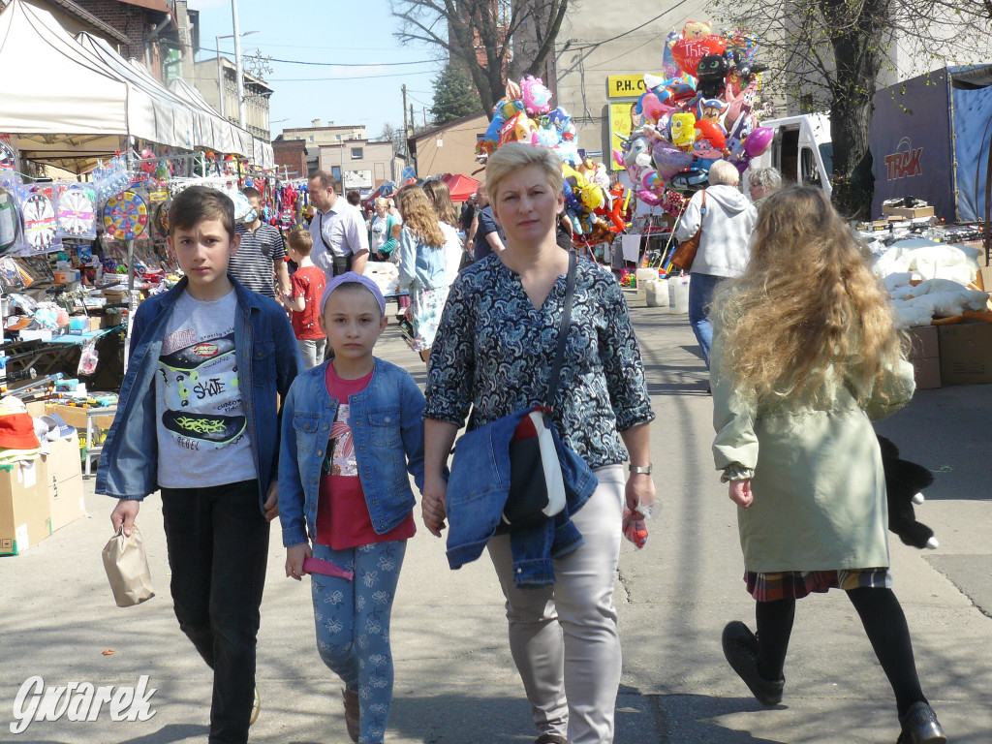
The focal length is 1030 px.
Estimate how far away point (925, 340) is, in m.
8.602
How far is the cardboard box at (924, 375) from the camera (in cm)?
861.7
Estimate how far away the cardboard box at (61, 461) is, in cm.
604.7
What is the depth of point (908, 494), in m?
3.348
